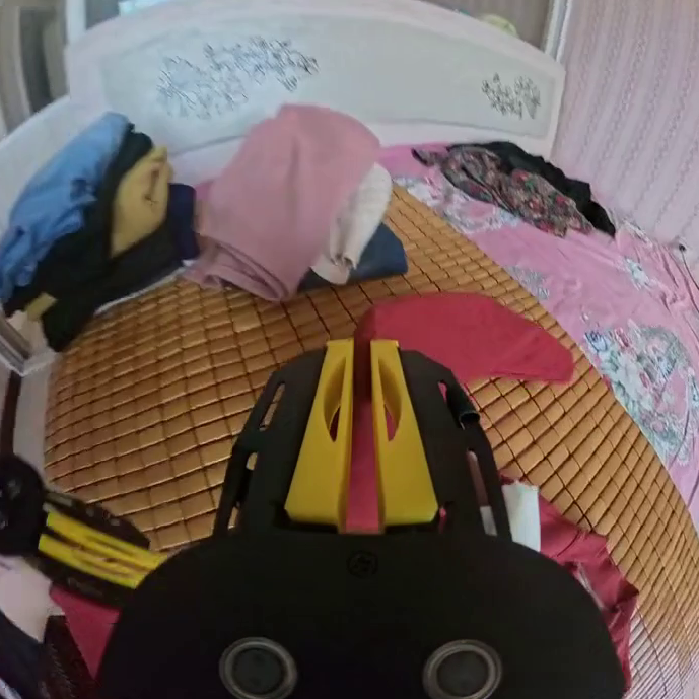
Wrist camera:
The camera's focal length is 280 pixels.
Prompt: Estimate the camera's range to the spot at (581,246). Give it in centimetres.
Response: It's roughly 56.3 centimetres from the lens.

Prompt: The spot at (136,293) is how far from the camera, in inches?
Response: Roughly 15.9 inches from the viewpoint.

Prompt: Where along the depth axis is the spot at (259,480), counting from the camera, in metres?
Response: Depth: 0.066 metres.

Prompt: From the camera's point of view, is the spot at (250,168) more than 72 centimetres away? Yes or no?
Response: No.

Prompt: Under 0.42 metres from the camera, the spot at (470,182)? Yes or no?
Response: No.

